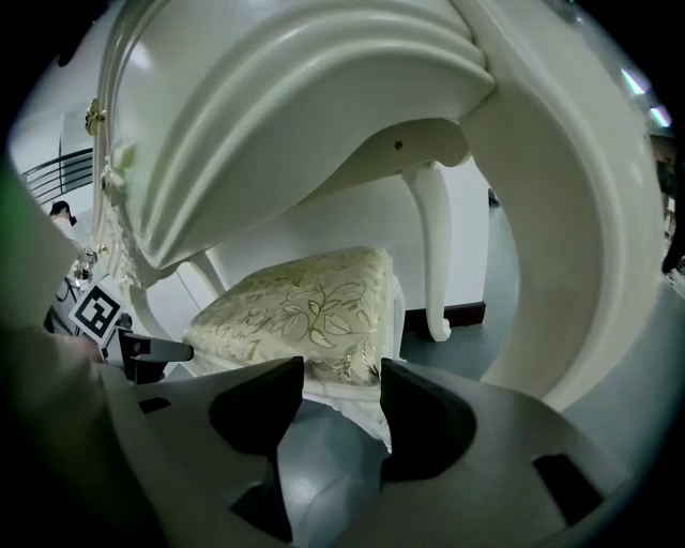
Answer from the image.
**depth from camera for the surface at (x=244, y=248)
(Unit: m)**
0.575

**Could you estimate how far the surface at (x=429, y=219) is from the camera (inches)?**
12.4

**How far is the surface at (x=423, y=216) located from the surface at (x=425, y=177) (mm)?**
94

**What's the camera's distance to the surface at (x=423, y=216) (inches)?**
12.9

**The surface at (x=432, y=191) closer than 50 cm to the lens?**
Yep

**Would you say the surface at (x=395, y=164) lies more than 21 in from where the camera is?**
Nope

